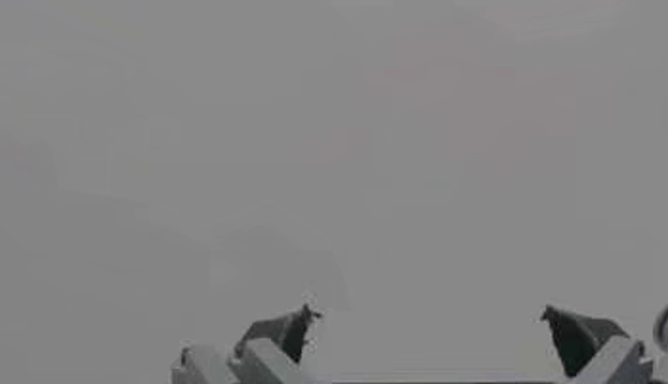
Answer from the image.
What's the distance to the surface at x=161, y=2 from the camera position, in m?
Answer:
0.655
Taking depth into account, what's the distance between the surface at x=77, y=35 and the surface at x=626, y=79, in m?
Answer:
0.581
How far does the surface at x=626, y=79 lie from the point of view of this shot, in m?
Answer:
0.668
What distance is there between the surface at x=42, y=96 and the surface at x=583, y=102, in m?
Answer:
0.564
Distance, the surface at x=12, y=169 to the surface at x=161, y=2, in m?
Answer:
0.222
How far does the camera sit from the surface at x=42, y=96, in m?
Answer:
0.655
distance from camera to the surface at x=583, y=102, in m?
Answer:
0.672
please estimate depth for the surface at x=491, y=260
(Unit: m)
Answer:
0.671
